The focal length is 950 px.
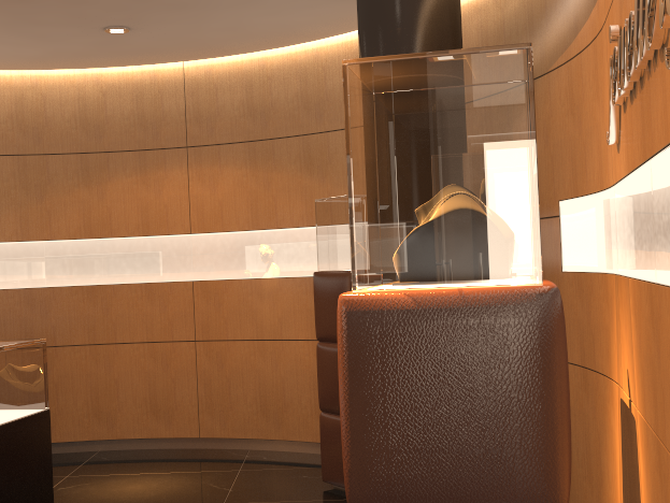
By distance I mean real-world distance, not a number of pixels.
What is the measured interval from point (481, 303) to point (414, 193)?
10.7 inches

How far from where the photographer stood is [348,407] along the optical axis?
202 cm

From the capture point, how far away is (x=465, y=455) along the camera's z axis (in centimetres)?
197

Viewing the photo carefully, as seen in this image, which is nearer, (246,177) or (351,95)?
(351,95)

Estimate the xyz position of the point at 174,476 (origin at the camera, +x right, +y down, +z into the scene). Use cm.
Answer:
(-120, 169, 712)

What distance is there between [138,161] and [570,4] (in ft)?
14.0

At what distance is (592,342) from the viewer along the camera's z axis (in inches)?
198

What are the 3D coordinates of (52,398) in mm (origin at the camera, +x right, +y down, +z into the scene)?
(-2443, 1268, 8150)

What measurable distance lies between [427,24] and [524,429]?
12.6 ft

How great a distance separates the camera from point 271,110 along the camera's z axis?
7876 mm

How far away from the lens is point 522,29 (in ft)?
19.2

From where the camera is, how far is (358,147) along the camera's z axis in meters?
2.05

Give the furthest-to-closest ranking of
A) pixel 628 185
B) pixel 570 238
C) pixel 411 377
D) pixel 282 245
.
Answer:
1. pixel 282 245
2. pixel 570 238
3. pixel 628 185
4. pixel 411 377

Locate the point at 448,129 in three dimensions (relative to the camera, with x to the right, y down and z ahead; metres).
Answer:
(0.24, -0.26, 2.02)

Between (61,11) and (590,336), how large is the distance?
397cm

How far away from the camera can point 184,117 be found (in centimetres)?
815

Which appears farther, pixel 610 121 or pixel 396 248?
pixel 610 121

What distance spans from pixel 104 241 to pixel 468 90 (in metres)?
6.61

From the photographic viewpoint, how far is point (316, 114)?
7658 mm

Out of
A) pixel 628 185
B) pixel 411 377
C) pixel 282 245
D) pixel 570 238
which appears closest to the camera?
pixel 411 377

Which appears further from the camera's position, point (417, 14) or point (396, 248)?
point (417, 14)

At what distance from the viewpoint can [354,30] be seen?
7.27m

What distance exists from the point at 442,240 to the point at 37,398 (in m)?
3.45
